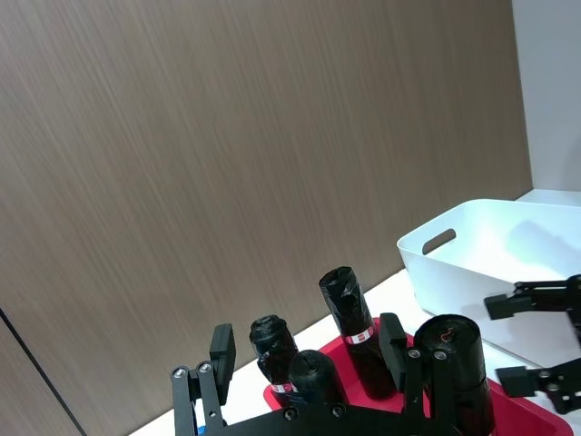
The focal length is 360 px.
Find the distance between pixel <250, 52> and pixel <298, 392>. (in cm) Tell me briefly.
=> Around 44.6 centimeters, point to point.
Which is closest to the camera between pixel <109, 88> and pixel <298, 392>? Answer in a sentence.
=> Pixel <298, 392> is nearer the lens.
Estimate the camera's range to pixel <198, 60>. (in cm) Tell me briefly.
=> 48.5 centimeters, roughly.
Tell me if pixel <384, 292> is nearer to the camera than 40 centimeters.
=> no
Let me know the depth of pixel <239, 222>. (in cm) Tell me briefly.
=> Depth: 53.9 centimeters.
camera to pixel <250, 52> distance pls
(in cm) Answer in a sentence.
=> It's roughly 51.4 centimeters from the lens.
